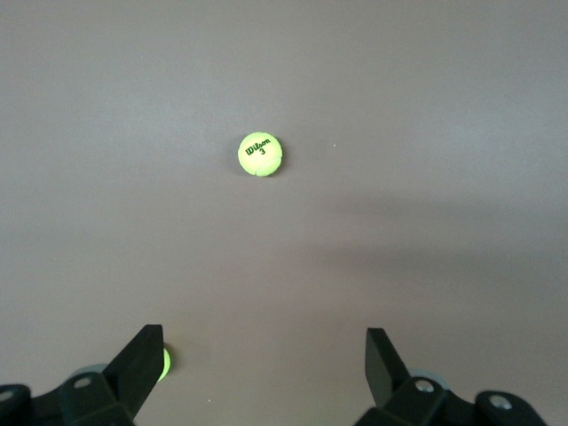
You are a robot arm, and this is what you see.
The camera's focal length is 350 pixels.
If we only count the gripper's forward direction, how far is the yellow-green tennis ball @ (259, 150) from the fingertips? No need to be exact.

36 centimetres

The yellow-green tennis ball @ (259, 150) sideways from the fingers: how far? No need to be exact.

3 centimetres to the left

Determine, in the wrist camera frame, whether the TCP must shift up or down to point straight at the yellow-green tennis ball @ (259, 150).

up

